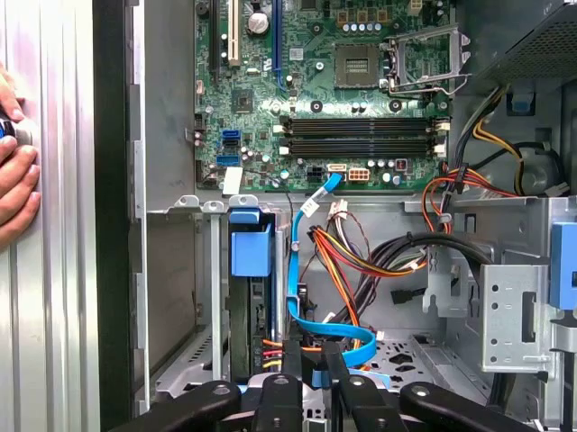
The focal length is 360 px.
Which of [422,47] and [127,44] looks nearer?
[127,44]

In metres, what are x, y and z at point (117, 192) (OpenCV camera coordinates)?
(-0.096, -0.016, 0.200)

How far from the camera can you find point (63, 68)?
383 mm

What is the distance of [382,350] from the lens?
0.336 meters

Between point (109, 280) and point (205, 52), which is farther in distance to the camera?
point (205, 52)

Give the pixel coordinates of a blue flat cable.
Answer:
[330, 328]

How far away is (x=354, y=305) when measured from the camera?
0.293m

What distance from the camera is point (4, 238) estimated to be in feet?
1.225

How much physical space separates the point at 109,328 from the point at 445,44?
0.364 metres

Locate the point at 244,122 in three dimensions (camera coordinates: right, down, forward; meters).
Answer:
(-0.043, -0.097, 0.352)

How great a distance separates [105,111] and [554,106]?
39.0 cm

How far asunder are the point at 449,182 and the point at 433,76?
9.7 cm

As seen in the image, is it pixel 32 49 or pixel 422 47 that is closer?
pixel 422 47

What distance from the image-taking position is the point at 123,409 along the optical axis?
204 mm

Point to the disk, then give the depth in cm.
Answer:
[244, 311], 21.8 cm

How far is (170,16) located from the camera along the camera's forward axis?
302mm

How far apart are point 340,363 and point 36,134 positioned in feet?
1.376

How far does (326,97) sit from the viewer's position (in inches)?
13.62

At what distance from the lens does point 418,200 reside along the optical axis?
1.148 ft
